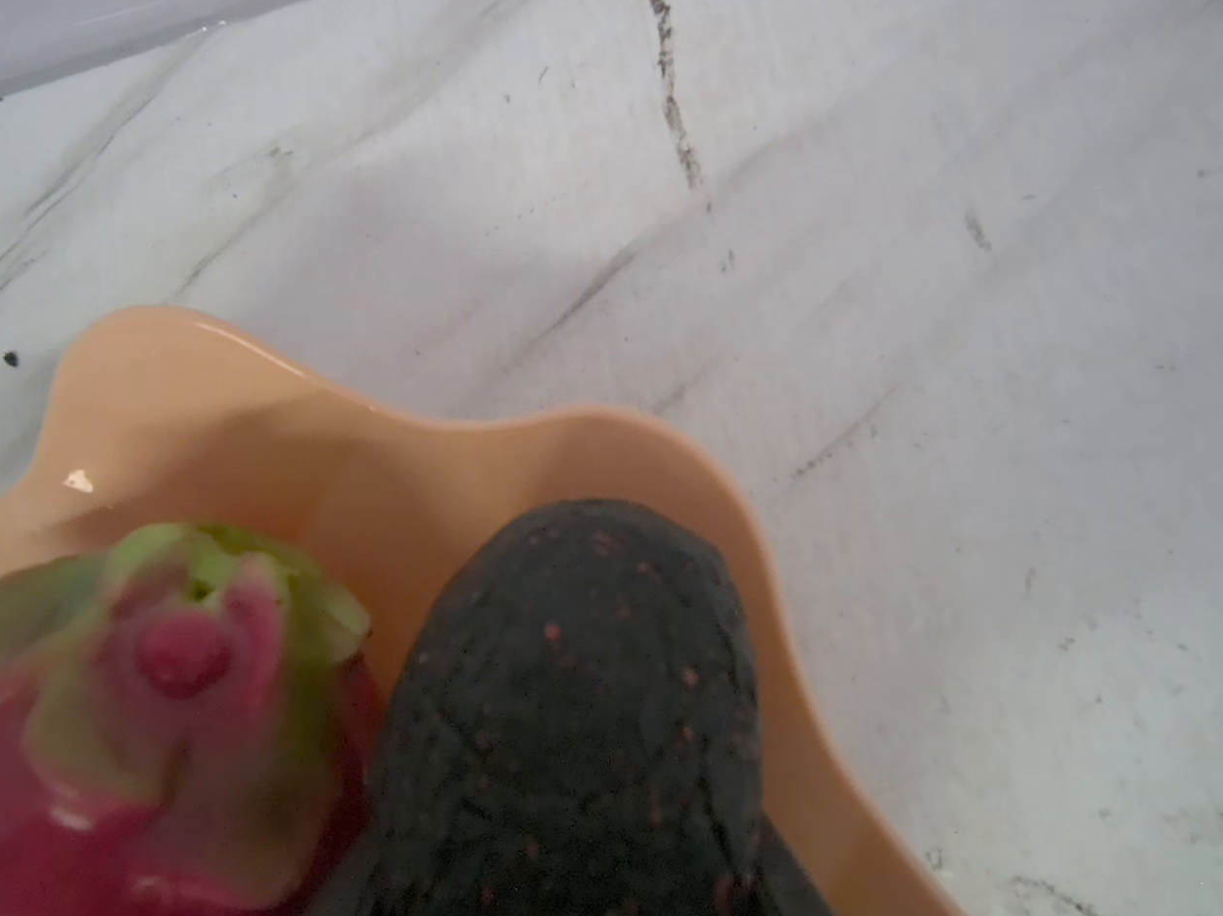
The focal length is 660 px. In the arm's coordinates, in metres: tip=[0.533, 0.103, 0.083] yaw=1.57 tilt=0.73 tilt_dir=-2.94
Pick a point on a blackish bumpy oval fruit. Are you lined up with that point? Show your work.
Blackish bumpy oval fruit: pixel (565, 786)
Where the gripper would land, going straight down: (561, 855)
Gap right in the image ≈ 0.006 m
Gap up in the image ≈ 0.014 m
Image right, in the arm's axes = (cos(yaw), sin(yaw)) = (cos(1.57), sin(1.57)) = (0.001, 1.000)
Image up, in the arm's axes = (-sin(yaw), cos(yaw)) = (-1.000, 0.001)
Move = gap right × image right + gap up × image up = 0.006 × (0.001, 1.000) + 0.014 × (-1.000, 0.001) = (-0.014, 0.006) m
Target = tip + move = (0.533, 0.103) + (-0.014, 0.006) = (0.519, 0.109) m
Length of the move = √((-0.014)² + 0.006²) = 0.015 m
Lined up (within 0.02 m)? 0.015 < 0.02, so yes
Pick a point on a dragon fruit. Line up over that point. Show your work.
Dragon fruit: pixel (30, 899)
Where the gripper would land, going straight down: (561, 855)
Gap right in the image ≈ -0.056 m
Gap up in the image ≈ 0.000 m
Image right, in the arm's axes = (cos(yaw), sin(yaw)) = (cos(1.57), sin(1.57)) = (0.001, 1.000)
Image up, in the arm's axes = (-sin(yaw), cos(yaw)) = (-1.000, 0.001)
Move = gap right × image right + gap up × image up = -0.056 × (0.001, 1.000) + 0.000 × (-1.000, 0.001) = (0.000, -0.056) m
Target = tip + move = (0.533, 0.103) + (0.000, -0.056) = (0.533, 0.047) m
Length of the move = √(0.000² + (-0.056)²) = 0.056 m
Already lined up (within 0.02 m)? 0.056 ≥ 0.02, so no
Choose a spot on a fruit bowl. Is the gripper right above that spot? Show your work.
Fruit bowl: pixel (193, 427)
Where the gripper would land, going straight down: (561, 855)
Gap right in the image ≈ -0.070 m
Gap up in the image ≈ 0.064 m
Image right, in the arm's axes = (cos(yaw), sin(yaw)) = (cos(1.57), sin(1.57)) = (0.001, 1.000)
Image up, in the arm's axes = (-sin(yaw), cos(yaw)) = (-1.000, 0.001)
Move = gap right × image right + gap up × image up = -0.070 × (0.001, 1.000) + 0.064 × (-1.000, 0.001) = (-0.064, -0.070) m
Target = tip + move = (0.533, 0.103) + (-0.064, -0.070) = (0.469, 0.033) m
Length of the move = √((-0.064)² + (-0.070)²) = 0.095 m
Lined up (within 0.02 m)? 0.095 ≥ 0.02, so no
